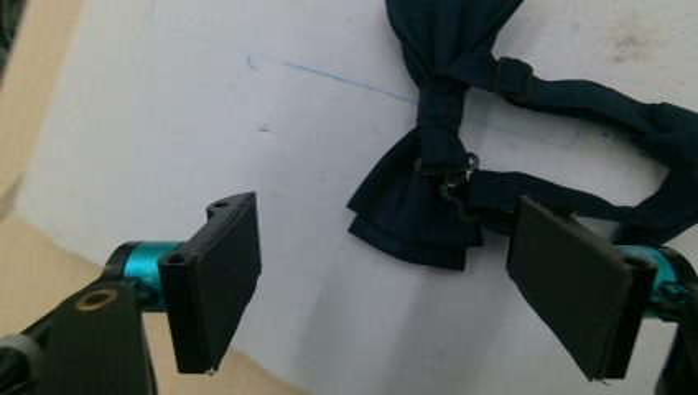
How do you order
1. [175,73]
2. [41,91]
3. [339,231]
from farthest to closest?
[41,91]
[175,73]
[339,231]

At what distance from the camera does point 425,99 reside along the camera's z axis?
0.448ft

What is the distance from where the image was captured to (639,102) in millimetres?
126

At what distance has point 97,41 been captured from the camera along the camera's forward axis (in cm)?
19.7

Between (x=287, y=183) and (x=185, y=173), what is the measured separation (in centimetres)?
5.6

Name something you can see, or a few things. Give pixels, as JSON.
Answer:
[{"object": "dark blue bow tie", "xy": [445, 165]}]

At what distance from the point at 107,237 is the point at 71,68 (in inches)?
3.92

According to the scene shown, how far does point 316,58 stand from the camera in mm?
164

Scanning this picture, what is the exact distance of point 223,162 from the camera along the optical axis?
0.575 feet

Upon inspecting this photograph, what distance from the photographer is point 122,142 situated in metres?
0.191

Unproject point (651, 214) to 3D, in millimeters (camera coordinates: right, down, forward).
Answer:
(106, 6, 124)

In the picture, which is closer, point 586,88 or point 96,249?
point 586,88

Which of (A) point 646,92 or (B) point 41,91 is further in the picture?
(B) point 41,91

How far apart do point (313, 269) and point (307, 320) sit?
0.023m

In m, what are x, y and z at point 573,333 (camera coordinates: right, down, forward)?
(0.047, 0.029, 0.075)

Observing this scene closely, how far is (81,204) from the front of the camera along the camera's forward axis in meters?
0.197

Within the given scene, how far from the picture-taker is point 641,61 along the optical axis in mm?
132

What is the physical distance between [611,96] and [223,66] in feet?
0.546
